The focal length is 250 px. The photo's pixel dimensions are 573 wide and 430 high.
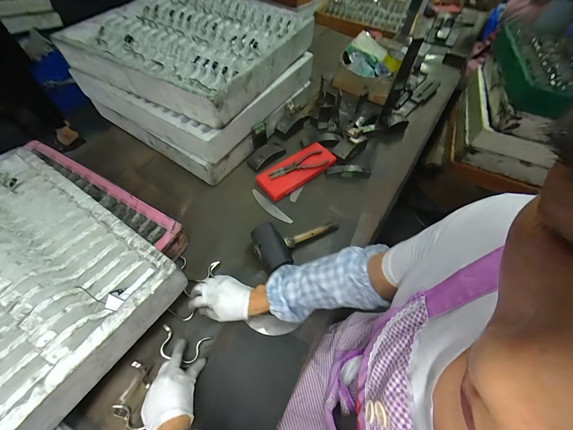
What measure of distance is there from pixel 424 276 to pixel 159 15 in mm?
1050

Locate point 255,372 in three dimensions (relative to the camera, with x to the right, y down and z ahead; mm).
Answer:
(-63, 320, 507)

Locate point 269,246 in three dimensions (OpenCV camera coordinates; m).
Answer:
(-0.038, 0.071, 0.568)

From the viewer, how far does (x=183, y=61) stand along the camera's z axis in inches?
26.29

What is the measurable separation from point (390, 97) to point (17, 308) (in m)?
1.109

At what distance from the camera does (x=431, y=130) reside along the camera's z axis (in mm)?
1033

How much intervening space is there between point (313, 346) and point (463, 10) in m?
2.660

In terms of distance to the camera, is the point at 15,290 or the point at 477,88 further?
the point at 477,88

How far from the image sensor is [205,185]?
751 mm

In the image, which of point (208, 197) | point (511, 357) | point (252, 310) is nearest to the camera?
point (511, 357)

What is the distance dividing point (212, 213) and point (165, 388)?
16.70 inches

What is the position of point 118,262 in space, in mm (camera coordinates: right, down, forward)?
(-312, 88, 461)

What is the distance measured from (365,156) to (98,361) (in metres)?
0.885

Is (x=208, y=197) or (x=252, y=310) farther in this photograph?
(x=208, y=197)

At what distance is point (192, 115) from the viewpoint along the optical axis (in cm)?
62.3

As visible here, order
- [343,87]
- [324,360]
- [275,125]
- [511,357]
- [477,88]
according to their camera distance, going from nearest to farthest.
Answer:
[511,357] → [324,360] → [275,125] → [343,87] → [477,88]

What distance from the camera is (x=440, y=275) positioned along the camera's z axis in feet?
0.857

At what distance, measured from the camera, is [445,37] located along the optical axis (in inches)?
63.75

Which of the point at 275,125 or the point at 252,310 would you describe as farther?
the point at 275,125

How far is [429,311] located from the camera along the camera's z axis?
252 millimetres

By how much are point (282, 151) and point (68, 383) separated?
0.708 m

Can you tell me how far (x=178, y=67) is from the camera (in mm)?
670

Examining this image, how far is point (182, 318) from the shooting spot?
538 mm
